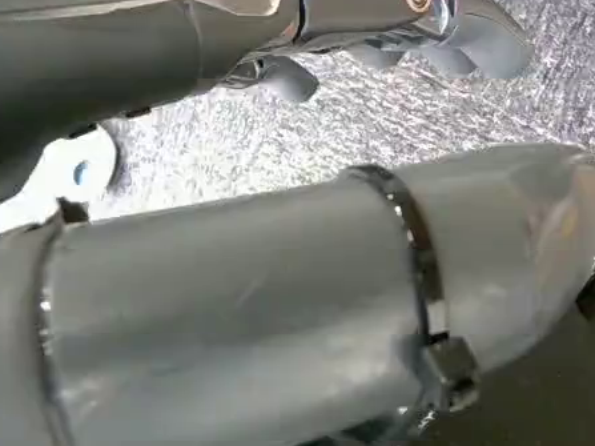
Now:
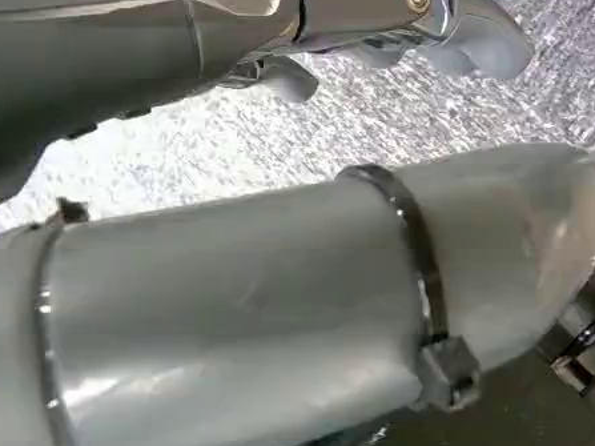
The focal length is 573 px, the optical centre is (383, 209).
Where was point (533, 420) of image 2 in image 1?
[592, 383]
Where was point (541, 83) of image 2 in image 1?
[550, 104]
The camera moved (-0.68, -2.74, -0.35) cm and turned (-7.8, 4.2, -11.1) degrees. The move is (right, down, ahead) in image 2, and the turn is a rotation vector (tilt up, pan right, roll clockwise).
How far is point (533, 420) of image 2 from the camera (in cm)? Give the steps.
Same point in image 1: (592, 383)
Lens distortion: small
With the camera's turn undone = (592, 383) rotated by (7.8, -4.2, 11.1) degrees = (512, 329)
Shift in y = 329 - 420 = -91 px
Pixels from centre = 329 - 209 = 120 px
Depth = (focal length * move down - pixels from centre * move ahead) / shift = (573 * (-2.74) - 120 * (-0.35)) / (-91) = (-1570.02 - (-42)) / (-91) = -1528.02 / (-91) = 16.8 cm
